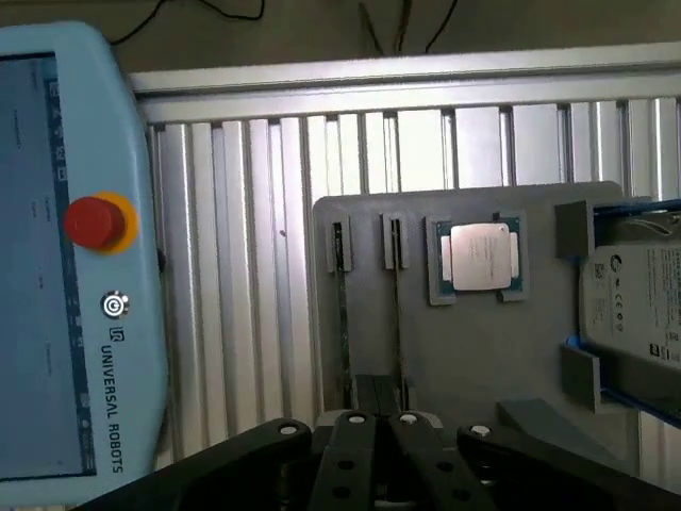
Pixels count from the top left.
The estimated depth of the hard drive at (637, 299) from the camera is 21.8 centimeters.
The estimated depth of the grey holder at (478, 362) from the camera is 28.1 centimeters.
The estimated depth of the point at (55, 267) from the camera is 25.7 centimeters.
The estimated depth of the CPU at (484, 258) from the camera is 26.7 centimeters.
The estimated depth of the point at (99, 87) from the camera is 24.8 centimeters.
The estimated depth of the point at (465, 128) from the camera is 28.7 centimeters.
